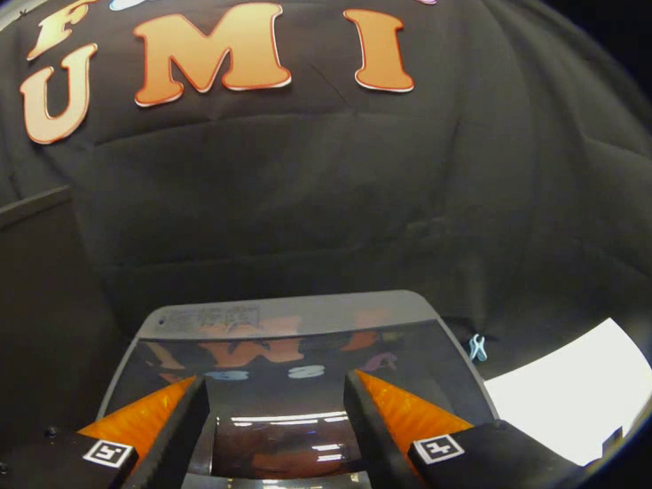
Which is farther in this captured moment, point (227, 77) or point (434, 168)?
point (434, 168)

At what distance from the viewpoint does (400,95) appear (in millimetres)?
649

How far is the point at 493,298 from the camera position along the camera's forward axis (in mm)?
1031

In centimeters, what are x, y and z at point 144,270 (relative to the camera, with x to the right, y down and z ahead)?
(-51.4, 8.0, 69.4)

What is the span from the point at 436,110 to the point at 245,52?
1.756ft

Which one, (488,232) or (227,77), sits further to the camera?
(488,232)

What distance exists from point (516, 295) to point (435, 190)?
0.757 metres

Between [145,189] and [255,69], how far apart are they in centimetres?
44.5

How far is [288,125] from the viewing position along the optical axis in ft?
2.067

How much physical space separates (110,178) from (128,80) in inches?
12.37

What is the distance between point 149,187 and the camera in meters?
0.609

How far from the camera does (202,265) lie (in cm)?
72.8

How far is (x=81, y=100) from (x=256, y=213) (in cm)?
63.7

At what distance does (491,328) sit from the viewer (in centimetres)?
111.0

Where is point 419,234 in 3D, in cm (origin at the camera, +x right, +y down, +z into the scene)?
(28.5, -3.6, 83.7)

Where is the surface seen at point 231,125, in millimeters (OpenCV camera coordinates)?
(-212, -330, 598)

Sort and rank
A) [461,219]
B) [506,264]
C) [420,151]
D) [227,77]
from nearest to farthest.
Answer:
[227,77] < [420,151] < [461,219] < [506,264]

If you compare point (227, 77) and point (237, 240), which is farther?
point (237, 240)

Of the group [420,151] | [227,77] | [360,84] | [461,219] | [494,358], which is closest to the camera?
[227,77]

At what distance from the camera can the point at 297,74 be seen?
1.884 feet

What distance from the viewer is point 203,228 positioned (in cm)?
68.7

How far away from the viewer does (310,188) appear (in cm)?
70.9

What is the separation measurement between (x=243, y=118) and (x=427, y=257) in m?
0.702
